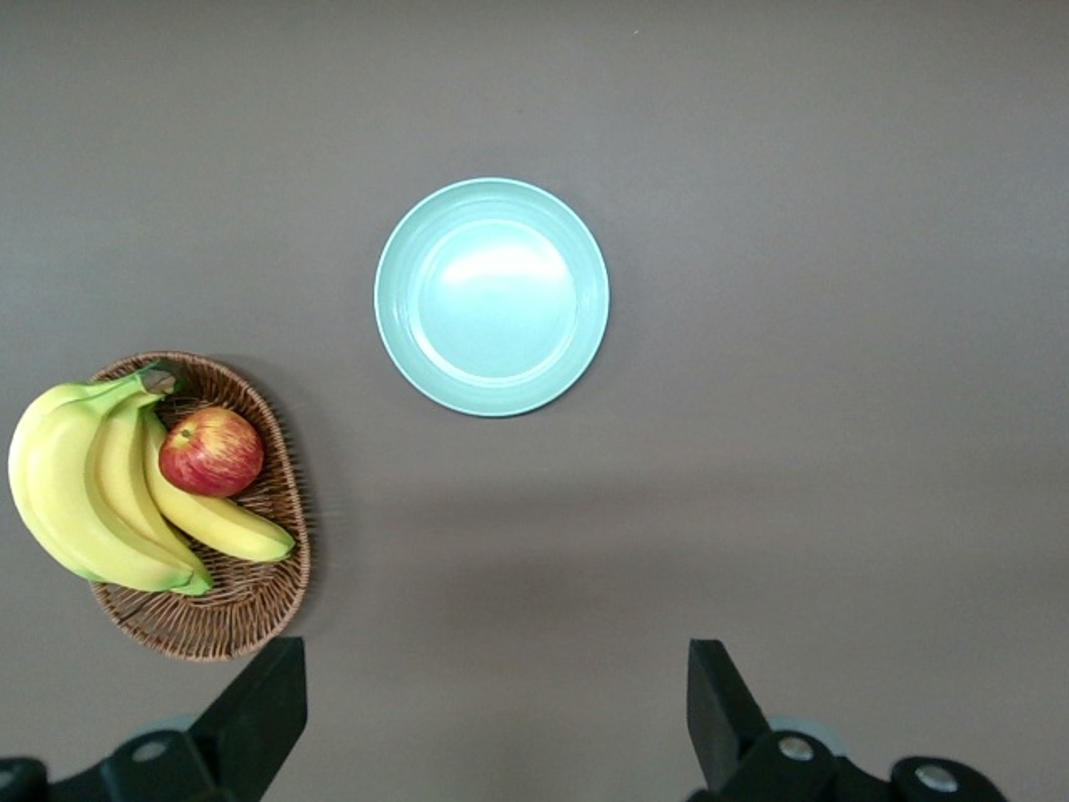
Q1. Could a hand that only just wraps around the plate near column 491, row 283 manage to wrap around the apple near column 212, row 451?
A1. yes

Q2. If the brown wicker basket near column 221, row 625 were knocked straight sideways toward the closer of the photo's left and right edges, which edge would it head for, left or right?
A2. left

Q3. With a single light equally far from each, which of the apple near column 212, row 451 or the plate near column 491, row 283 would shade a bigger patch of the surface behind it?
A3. the plate

